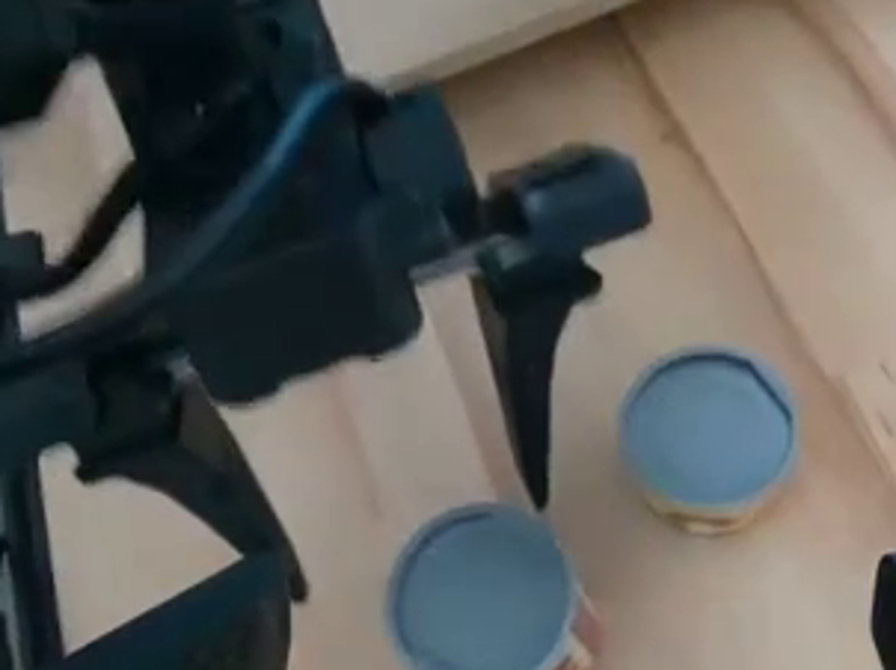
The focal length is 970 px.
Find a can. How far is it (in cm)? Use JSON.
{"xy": [496, 629], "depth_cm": 31.2}
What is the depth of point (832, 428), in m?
0.368
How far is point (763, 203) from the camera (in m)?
0.412
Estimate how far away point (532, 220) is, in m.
0.239
